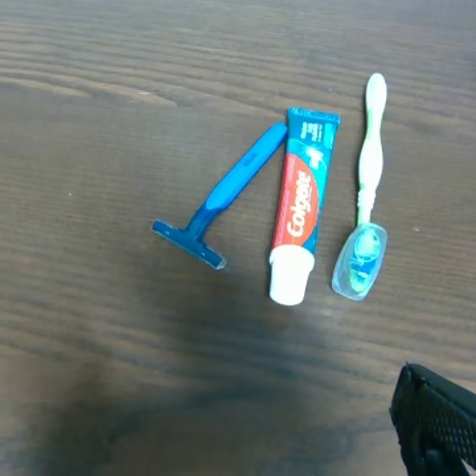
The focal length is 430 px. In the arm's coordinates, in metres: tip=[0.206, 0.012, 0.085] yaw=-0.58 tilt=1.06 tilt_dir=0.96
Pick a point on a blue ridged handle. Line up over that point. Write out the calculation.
Blue ridged handle: at (234, 183)
Spot straight below the gripper: (164, 454)
Gap right in the image ~ 0.035 m
Gap up in the image ~ 0.134 m
Image right, in the arm's axes = (cos(yaw), sin(yaw)) = (cos(-0.58), sin(-0.58)) = (0.836, -0.548)
Image up, in the arm's axes = (-sin(yaw), cos(yaw)) = (0.548, 0.836)
Move = gap right * image right + gap up * image up = 0.035 * (0.836, -0.548) + 0.134 * (0.548, 0.836) = (0.103, 0.093) m
New position = tip + move = (0.206, 0.012) + (0.103, 0.093) = (0.309, 0.105) m
Distance to move = sqrt(0.103**2 + 0.093**2) = 0.139 m
Lined up to begin with (within 0.02 m)? 0.139 >= 0.02, so no
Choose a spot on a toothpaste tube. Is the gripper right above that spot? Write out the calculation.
Toothpaste tube: at (314, 124)
Spot straight below the gripper: (164, 454)
Gap right in the image ~ 0.090 m
Gap up in the image ~ 0.187 m
Image right, in the arm's axes = (cos(yaw), sin(yaw)) = (cos(-0.58), sin(-0.58)) = (0.836, -0.548)
Image up, in the arm's axes = (-sin(yaw), cos(yaw)) = (0.548, 0.836)
Move = gap right * image right + gap up * image up = 0.090 * (0.836, -0.548) + 0.187 * (0.548, 0.836) = (0.178, 0.107) m
New position = tip + move = (0.206, 0.012) + (0.178, 0.107) = (0.384, 0.119) m
Distance to move = sqrt(0.178**2 + 0.107**2) = 0.208 m
Lined up (within 0.02 m)? 0.208 >= 0.02, so no
